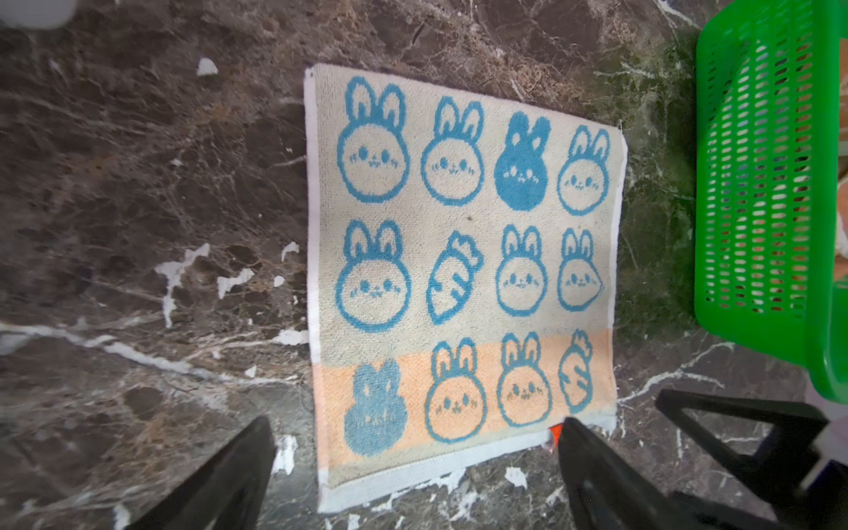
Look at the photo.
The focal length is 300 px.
In this picture, how far from the camera is the green basket at x=756, y=183 in centimeters? Roughly is fine. Write numbers in words.

twenty-six centimetres

Up or down in my own frame, to aim at the green basket at x=756, y=183?

up

From the wrist camera, does the green basket at x=756, y=183 show up left or right of the gripper?

right

